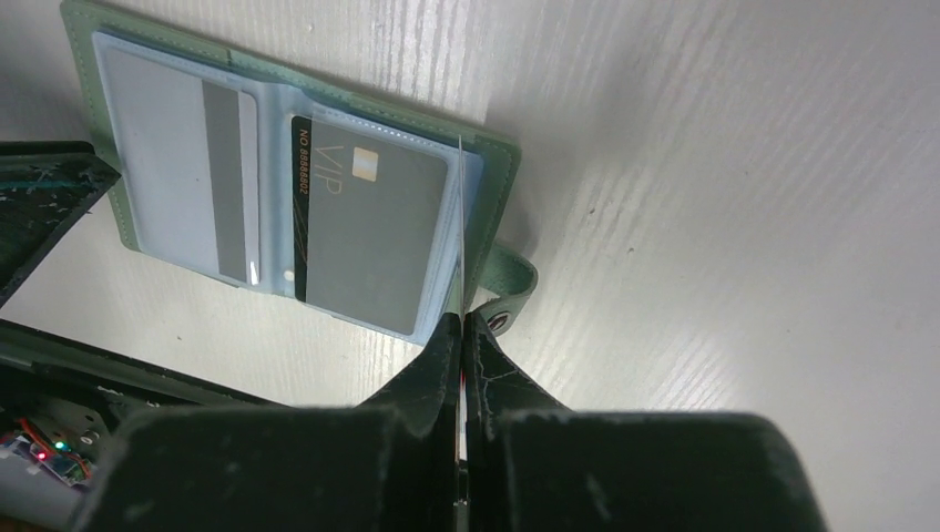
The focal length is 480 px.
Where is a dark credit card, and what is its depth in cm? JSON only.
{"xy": [367, 182], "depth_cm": 16.7}
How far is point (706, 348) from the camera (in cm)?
18.7
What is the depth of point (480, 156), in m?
0.16
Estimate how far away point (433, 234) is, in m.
0.17
